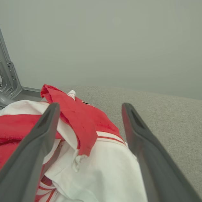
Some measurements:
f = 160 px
Question: The spot at (12, 176): less than 8 cm from camera?
Answer: yes

Question: Out of the spot at (111, 172) and the spot at (43, 20), which is closer in?
Answer: the spot at (111, 172)

Question: Which is nearest the camera out of the spot at (51, 12) and the spot at (182, 196)?
Answer: the spot at (182, 196)

Question: What's the depth of the spot at (37, 9) in this frame?
Answer: 57.4 cm

Question: i need the depth for the spot at (41, 23)
Answer: 60.7 cm

